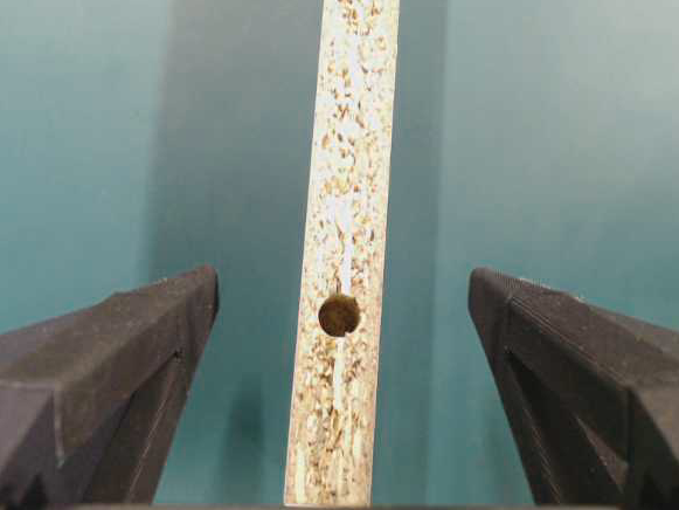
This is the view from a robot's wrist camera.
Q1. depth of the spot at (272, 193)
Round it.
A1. Approximately 19 cm.

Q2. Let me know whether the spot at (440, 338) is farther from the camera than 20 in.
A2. No.

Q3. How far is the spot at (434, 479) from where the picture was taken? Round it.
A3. Approximately 18 cm.

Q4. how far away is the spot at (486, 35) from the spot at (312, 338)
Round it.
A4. Approximately 11 cm.

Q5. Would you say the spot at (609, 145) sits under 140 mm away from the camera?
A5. No.

